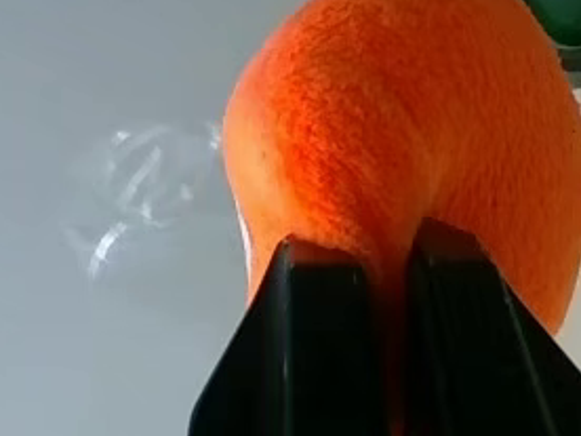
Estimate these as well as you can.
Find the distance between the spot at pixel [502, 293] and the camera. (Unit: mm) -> About 75 millimeters
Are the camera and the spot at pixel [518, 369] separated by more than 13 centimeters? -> No
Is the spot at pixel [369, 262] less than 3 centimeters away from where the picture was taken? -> No
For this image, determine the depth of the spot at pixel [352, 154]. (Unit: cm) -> About 9 centimeters
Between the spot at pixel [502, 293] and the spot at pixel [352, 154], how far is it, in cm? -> About 2 centimeters
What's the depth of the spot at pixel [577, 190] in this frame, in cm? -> About 11 centimeters
